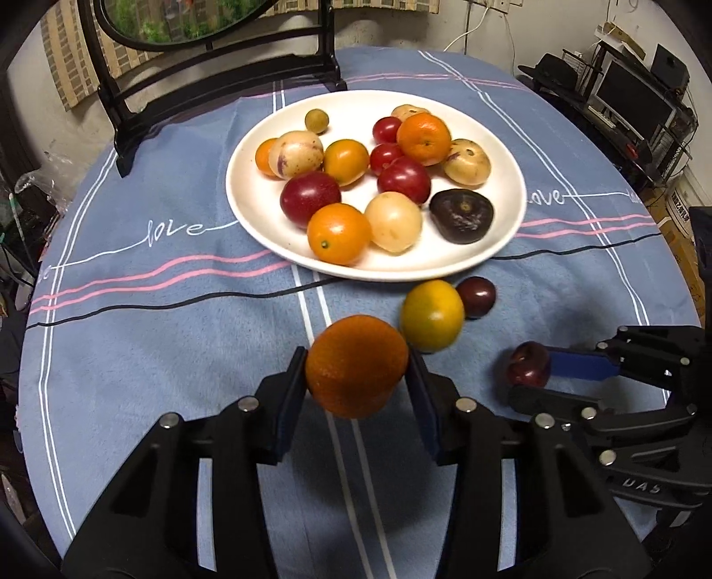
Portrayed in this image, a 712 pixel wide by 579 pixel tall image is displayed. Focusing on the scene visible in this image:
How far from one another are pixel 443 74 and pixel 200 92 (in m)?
0.397

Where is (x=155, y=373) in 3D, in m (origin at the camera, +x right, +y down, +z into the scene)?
(-0.138, 0.063, 0.143)

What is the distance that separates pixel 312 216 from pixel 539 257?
18.4 cm

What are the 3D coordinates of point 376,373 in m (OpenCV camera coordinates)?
(0.008, 0.033, 0.097)

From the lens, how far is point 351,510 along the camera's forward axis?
0.113 m

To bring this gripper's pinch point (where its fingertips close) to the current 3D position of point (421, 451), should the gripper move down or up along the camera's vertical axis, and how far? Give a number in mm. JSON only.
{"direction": "down", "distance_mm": 62}

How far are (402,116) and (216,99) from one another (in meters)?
0.313

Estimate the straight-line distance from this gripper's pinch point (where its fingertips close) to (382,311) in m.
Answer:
0.050

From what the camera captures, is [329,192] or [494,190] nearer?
[329,192]

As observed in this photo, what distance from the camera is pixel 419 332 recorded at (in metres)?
0.142

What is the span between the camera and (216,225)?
207 mm

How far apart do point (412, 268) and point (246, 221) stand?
0.112 meters

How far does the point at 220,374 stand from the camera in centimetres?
14.9

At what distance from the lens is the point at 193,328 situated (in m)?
0.162

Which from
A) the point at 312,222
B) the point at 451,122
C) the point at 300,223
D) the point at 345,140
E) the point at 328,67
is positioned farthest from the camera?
the point at 328,67

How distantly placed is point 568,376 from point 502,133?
11.74 inches

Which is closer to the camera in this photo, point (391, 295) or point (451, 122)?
point (391, 295)

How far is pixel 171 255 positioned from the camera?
0.185m

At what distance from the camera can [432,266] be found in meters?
0.172

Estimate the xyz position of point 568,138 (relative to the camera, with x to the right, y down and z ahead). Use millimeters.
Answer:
(338, -229, 289)

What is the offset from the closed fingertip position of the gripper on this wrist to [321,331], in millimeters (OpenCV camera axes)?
(-22, -4, 40)

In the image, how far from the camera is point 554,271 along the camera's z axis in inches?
7.25

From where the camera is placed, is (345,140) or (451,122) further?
(451,122)

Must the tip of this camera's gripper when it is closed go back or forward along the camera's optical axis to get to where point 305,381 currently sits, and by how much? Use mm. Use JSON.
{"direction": "back", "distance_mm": 26}

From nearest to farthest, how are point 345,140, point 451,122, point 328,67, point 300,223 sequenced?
1. point 300,223
2. point 345,140
3. point 451,122
4. point 328,67

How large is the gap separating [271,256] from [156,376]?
0.122 m

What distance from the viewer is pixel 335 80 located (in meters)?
0.310
